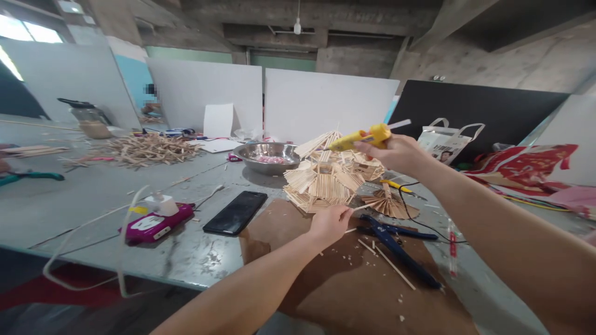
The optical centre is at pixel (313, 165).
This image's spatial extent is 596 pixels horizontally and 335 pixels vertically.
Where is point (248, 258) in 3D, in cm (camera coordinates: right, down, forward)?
(-11.2, 21.3, 25.6)

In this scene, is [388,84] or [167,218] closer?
[167,218]

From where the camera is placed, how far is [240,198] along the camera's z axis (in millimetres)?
422

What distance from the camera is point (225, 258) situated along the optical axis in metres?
0.266

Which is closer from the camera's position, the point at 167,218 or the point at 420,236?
the point at 167,218

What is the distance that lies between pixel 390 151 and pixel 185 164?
2.457 feet

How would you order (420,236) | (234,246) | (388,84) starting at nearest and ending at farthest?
1. (234,246)
2. (420,236)
3. (388,84)

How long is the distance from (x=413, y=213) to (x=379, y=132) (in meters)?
0.413

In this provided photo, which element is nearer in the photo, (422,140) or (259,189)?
(259,189)

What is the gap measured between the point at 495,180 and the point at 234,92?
1580mm

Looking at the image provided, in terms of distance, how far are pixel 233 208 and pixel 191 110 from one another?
1.162 meters

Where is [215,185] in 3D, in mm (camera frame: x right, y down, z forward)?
(-315, 83, 478)

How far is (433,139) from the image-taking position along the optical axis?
2.715 feet

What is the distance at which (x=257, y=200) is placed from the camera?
0.420 meters

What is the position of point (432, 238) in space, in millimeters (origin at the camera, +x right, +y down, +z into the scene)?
(291, 235, 361)

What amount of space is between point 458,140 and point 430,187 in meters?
0.869

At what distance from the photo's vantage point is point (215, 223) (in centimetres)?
33.1

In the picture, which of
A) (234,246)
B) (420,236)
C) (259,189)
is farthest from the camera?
(259,189)

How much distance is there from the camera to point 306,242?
0.785 ft

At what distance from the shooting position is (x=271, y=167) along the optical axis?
1.881ft

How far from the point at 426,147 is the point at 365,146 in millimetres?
877

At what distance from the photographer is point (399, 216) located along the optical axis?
1.415 ft

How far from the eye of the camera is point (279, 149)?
0.687 meters
